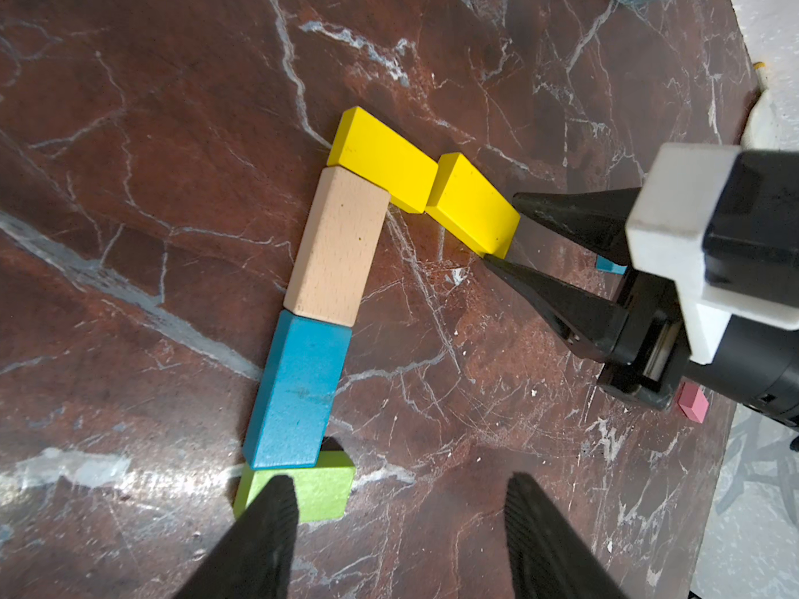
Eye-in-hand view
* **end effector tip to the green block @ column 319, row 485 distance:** 10 centimetres
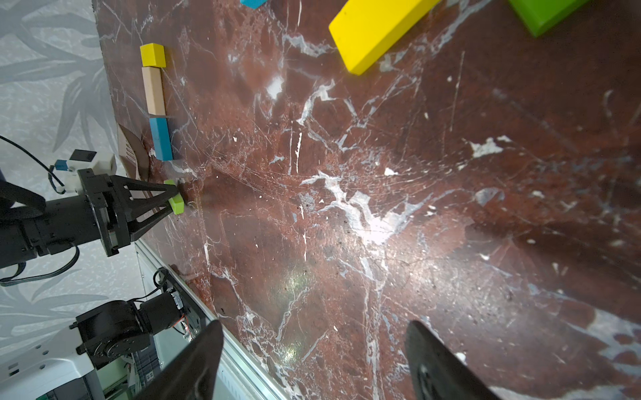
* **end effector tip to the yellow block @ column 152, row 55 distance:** 38 centimetres
